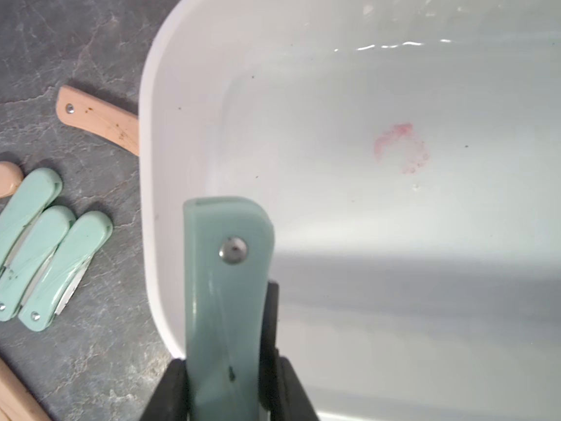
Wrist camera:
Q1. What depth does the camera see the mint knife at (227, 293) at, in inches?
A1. 3.5 inches

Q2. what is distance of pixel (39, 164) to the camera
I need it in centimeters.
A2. 19.8 centimeters

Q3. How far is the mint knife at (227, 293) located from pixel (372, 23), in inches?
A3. 5.8 inches

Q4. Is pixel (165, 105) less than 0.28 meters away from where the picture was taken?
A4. Yes

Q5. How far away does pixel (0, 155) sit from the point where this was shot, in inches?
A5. 7.8 inches

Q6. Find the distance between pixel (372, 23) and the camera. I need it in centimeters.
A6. 17.0 centimeters

